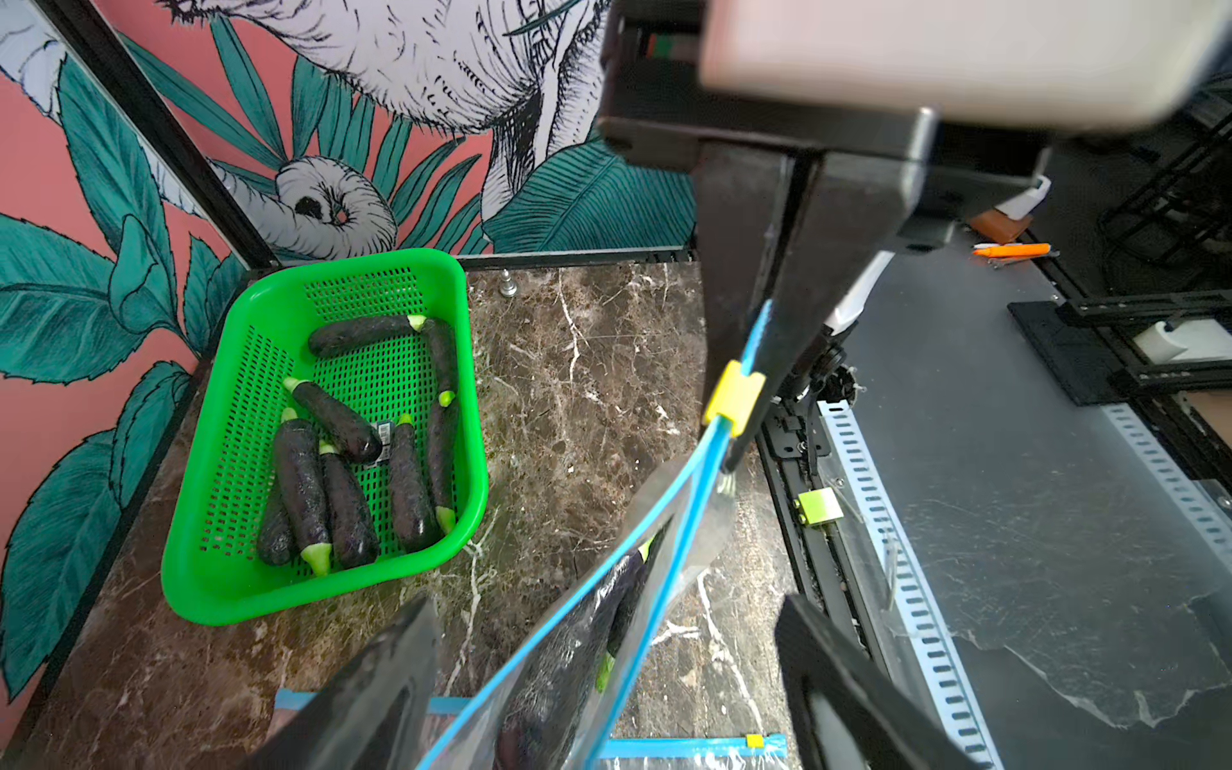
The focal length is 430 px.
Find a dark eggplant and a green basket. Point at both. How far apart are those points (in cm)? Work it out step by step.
Dark eggplant: pixel (357, 437), depth ≈ 47.4 cm
Green basket: pixel (220, 586), depth ≈ 37.4 cm
Offset in the image plane ≈ 12.4 cm
Depth offset = 47.4 - 37.4 = 10.0 cm
Distance = sqrt(offset in the image plane^2 + depth offset^2) = sqrt(12.4^2 + 10.0^2) = 15.9 cm
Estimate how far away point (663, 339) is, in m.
0.608
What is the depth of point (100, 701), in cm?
38.4
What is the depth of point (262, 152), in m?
0.603
